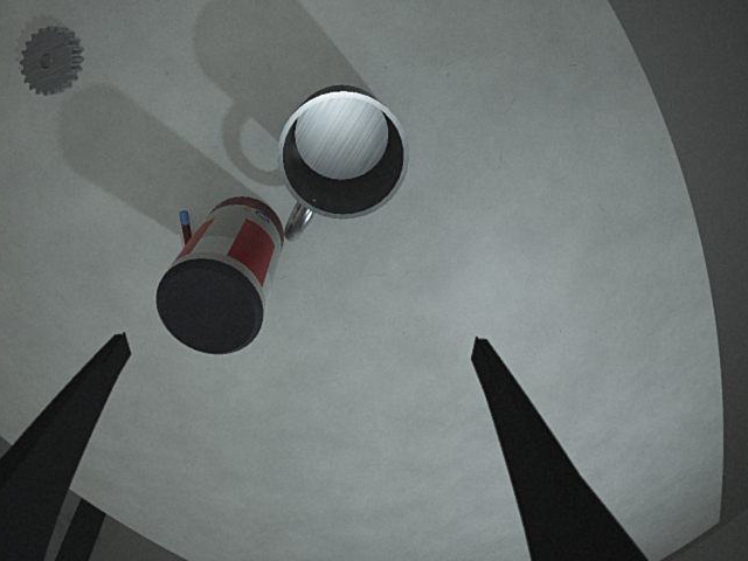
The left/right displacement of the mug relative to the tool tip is 14mm right.
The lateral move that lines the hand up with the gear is 224mm left.
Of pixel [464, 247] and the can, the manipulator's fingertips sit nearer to the can.
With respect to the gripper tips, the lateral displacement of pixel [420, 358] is 92mm right.
